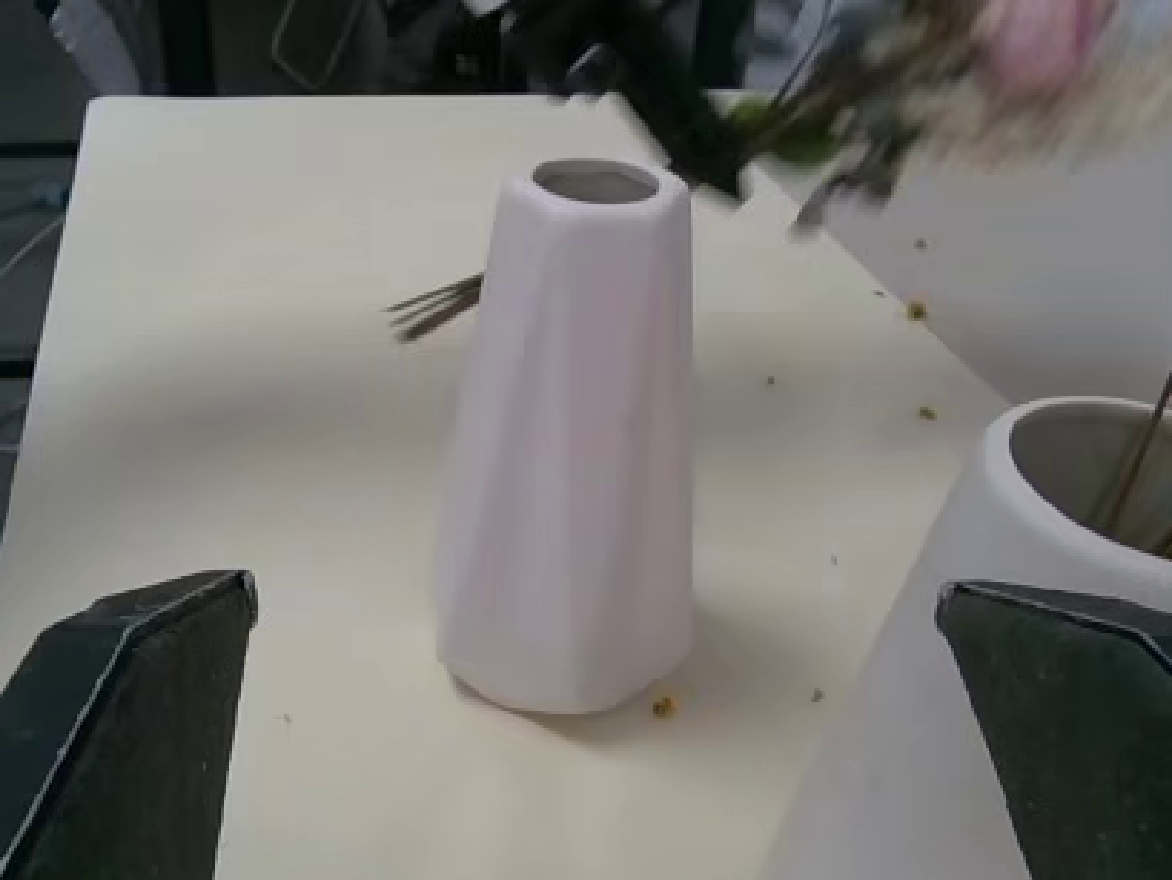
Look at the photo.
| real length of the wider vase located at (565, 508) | 141 millimetres. |
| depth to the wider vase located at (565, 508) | 277 millimetres. |
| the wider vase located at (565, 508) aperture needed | 59 millimetres. |
